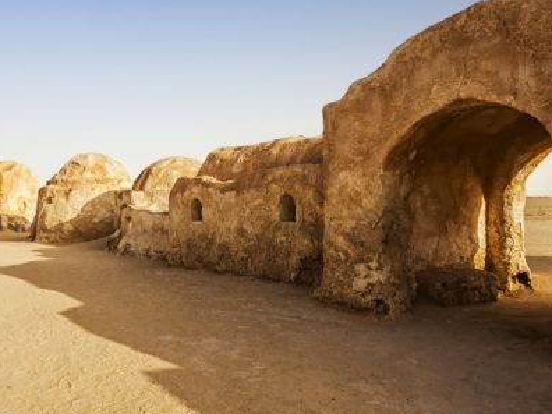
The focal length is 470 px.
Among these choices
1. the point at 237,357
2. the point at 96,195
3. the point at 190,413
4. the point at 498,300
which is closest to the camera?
the point at 190,413

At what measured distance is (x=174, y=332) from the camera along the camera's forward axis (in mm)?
6722

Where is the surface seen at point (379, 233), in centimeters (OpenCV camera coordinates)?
(166, 43, 794)

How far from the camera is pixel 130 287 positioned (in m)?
9.72

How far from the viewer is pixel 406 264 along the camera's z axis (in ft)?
27.6

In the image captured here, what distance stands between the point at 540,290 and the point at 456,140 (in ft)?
13.0

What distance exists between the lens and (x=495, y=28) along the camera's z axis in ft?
21.3

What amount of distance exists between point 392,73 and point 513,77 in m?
1.81

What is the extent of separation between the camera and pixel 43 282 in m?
9.93

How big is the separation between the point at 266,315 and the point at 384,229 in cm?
239

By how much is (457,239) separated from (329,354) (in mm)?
5351

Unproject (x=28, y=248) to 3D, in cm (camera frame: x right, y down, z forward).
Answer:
(-918, 156, 1662)

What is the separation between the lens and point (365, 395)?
16.1 feet

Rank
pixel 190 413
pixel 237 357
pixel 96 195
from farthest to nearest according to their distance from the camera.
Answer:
pixel 96 195 → pixel 237 357 → pixel 190 413

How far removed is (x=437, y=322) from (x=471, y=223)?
3538 mm

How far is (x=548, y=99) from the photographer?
602cm

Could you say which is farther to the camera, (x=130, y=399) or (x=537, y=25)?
(x=537, y=25)

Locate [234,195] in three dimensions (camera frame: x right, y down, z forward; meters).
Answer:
(-1.04, -0.27, 11.44)

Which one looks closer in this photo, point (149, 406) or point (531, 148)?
point (149, 406)

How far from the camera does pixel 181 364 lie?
217 inches

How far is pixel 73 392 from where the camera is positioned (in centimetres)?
462

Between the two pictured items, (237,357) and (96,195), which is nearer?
(237,357)

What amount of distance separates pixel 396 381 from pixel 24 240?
63.7ft
